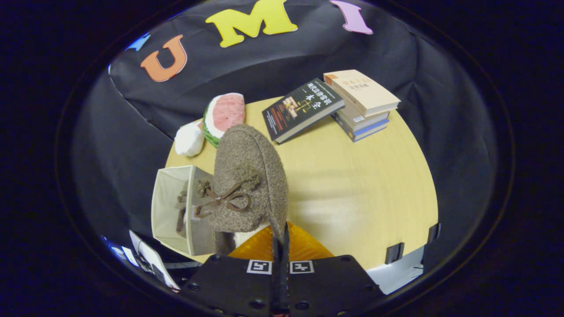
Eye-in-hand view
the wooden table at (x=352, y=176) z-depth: 14.5 inches.
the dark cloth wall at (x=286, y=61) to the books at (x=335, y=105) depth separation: 5.3 inches.
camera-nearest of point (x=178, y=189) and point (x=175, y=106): Point (x=178, y=189).
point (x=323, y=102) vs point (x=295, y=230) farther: Point (x=323, y=102).
